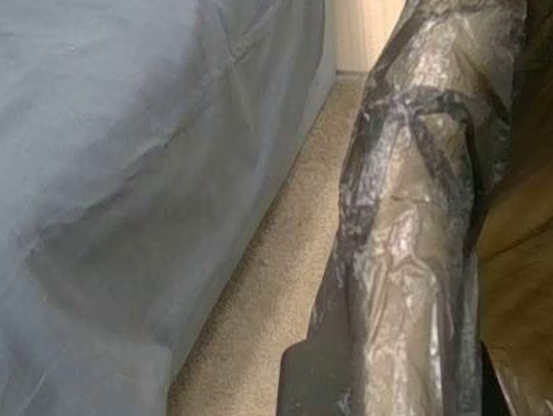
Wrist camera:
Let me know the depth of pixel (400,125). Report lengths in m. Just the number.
0.127

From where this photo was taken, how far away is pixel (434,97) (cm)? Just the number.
12.8

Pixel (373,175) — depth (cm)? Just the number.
12.4

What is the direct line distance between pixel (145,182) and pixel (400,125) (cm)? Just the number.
41.9

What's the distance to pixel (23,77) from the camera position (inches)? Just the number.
21.8

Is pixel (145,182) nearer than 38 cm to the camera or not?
Nope.

